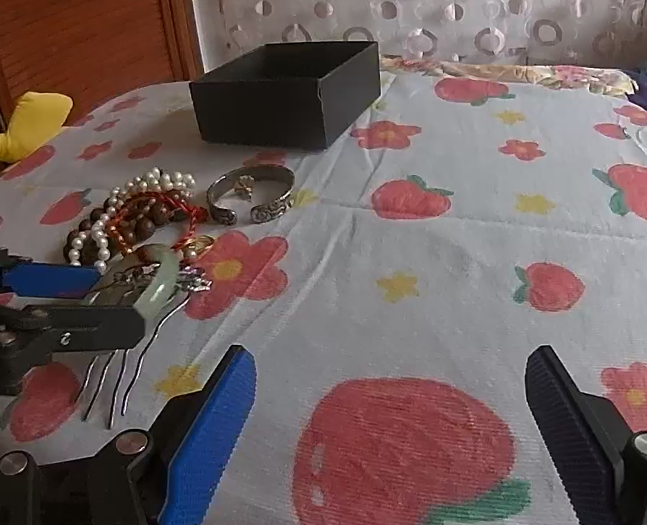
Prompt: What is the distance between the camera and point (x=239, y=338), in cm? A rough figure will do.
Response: 20

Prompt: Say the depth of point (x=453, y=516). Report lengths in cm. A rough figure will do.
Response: 12

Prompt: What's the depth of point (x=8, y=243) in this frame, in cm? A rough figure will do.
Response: 30

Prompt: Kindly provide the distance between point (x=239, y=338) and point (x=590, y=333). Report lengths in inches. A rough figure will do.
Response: 6

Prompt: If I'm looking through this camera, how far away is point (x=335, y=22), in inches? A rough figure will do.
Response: 79

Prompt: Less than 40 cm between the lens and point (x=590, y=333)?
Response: yes

